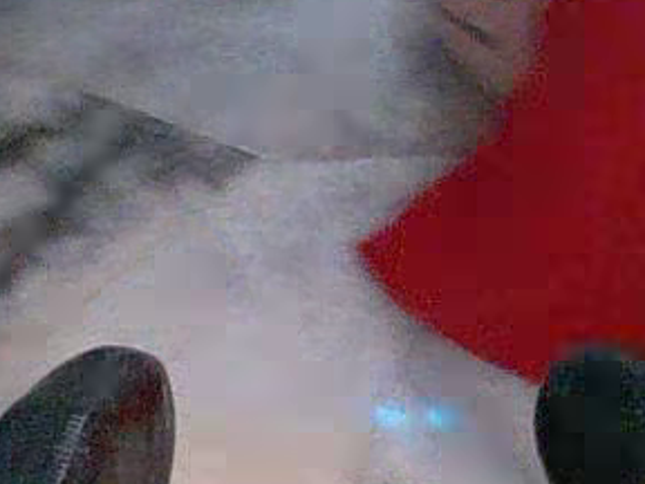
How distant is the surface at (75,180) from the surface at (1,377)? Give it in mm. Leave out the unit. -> 149
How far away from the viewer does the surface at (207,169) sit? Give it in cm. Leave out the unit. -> 64.9
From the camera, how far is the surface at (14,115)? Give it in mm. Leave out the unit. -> 653
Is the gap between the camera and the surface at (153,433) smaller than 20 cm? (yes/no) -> yes
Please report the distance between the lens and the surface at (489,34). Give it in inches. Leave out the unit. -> 22.4
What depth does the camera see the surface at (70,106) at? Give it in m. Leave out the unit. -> 0.654
